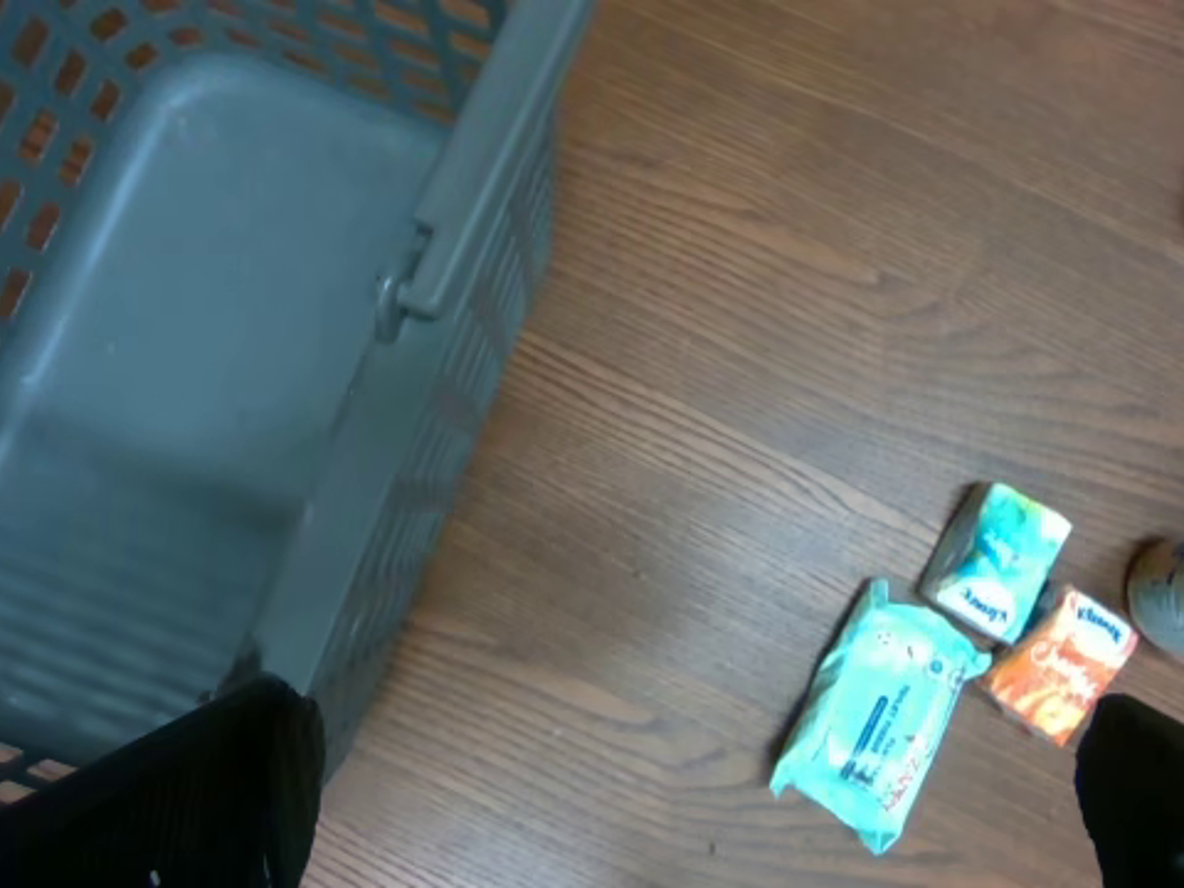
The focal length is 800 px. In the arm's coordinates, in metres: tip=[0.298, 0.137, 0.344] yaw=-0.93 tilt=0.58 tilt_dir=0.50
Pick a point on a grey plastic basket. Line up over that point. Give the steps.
Grey plastic basket: pixel (228, 198)
Where the gripper would land: (635, 583)
Gap right in the picture ≈ -0.220 m
Gap up in the picture ≈ 0.203 m
Picture right, in the arm's axes = (cos(yaw), sin(yaw)) = (cos(-0.93), sin(-0.93)) = (0.598, -0.802)
Picture up, in the arm's axes = (-sin(yaw), cos(yaw)) = (0.802, 0.598)
Move = gap right · picture right + gap up · picture up = -0.220 · (0.598, -0.802) + 0.203 · (0.802, 0.598) = (0.031, 0.298) m
Goal = tip + move = (0.298, 0.137) + (0.031, 0.298) = (0.329, 0.435) m
Length of the move = √(0.031² + 0.298²) = 0.300 m
Lined up before moving (within 0.02 m)? 0.300 ≥ 0.02, so no
